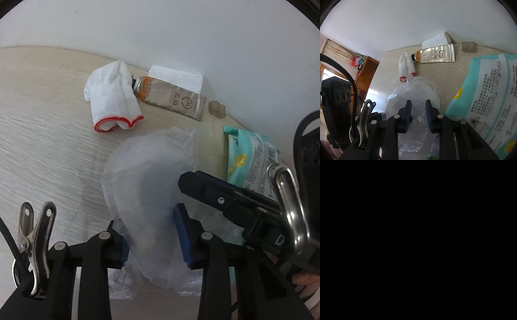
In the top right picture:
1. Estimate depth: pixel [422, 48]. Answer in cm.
18.5 cm
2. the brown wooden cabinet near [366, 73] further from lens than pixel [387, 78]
yes
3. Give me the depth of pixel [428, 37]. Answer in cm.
17.9 cm
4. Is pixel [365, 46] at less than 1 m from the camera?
yes
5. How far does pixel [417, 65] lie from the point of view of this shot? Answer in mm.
195 mm
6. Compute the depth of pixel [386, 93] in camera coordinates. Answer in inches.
10.2 in
